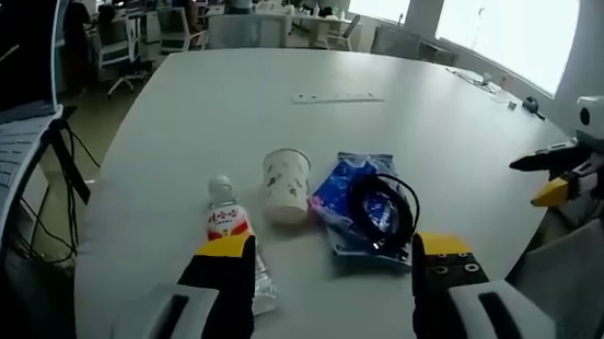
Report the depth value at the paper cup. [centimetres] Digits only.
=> 25.8
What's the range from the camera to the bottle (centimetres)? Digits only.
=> 20.4
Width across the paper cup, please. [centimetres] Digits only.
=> 5.6
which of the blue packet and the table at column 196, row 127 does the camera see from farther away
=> table
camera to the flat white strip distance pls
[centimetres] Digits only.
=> 65.5
